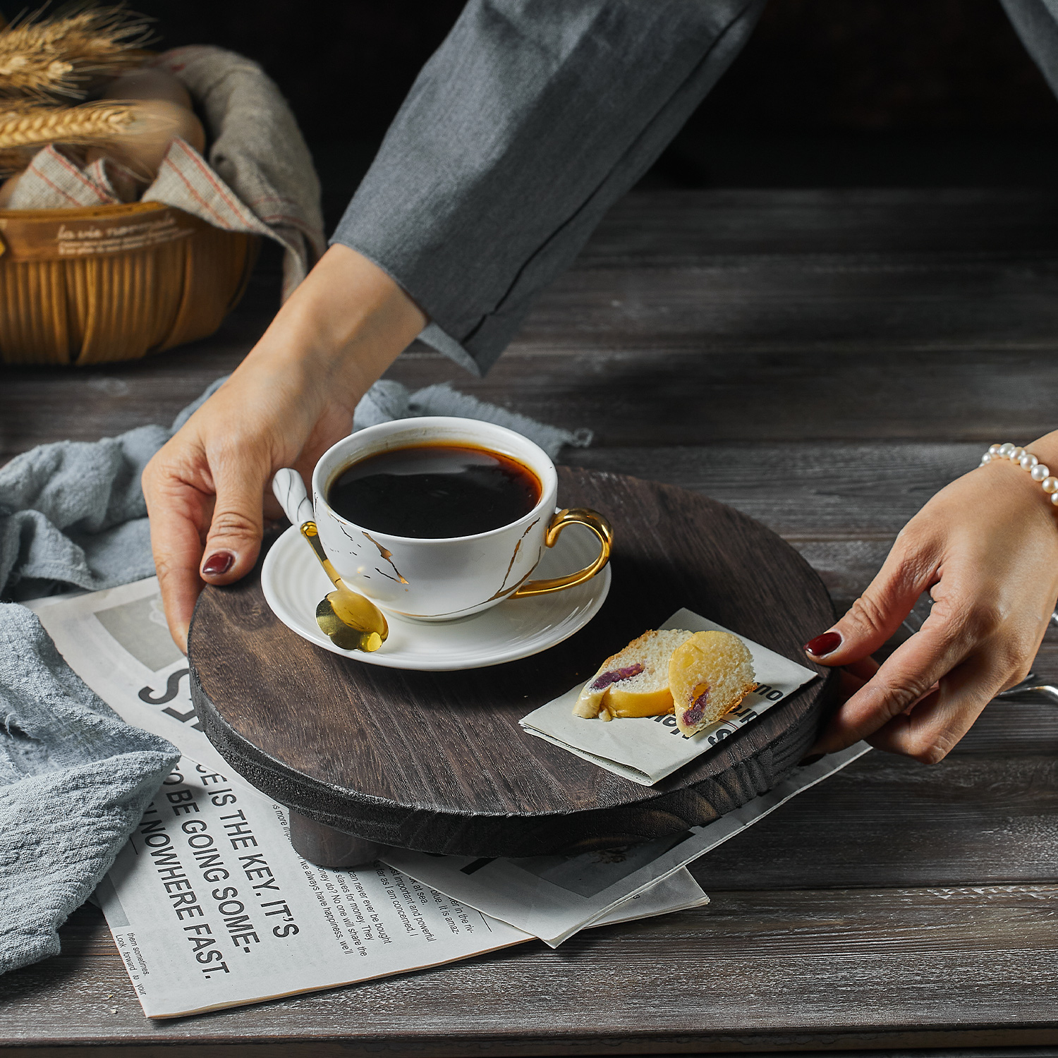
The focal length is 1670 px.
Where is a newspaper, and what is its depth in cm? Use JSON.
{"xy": [315, 895], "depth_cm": 71.3}
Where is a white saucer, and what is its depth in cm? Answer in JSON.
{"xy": [455, 636], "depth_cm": 72.8}
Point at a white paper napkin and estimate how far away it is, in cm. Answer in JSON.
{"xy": [661, 732], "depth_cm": 68.5}
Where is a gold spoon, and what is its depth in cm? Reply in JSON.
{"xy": [342, 601], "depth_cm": 73.1}
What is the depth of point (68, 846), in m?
0.710
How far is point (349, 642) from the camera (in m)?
0.715
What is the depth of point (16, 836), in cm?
71.4
